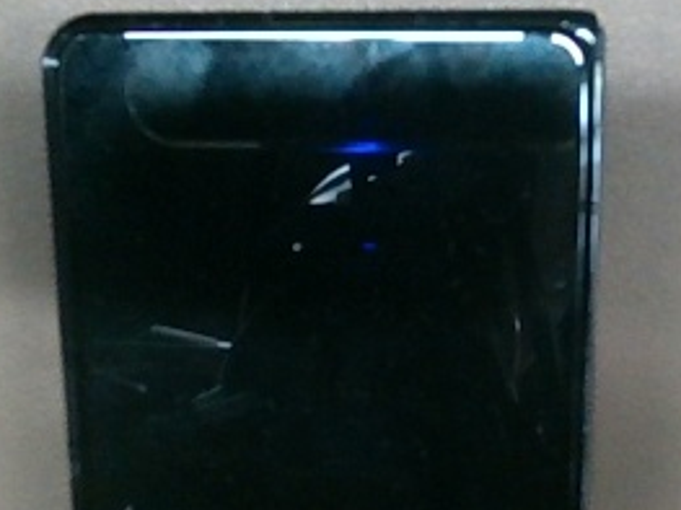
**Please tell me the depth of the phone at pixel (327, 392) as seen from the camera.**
Around 131 millimeters.

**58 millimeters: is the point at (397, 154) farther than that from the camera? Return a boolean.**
true

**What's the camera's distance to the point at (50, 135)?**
About 130 millimeters from the camera.

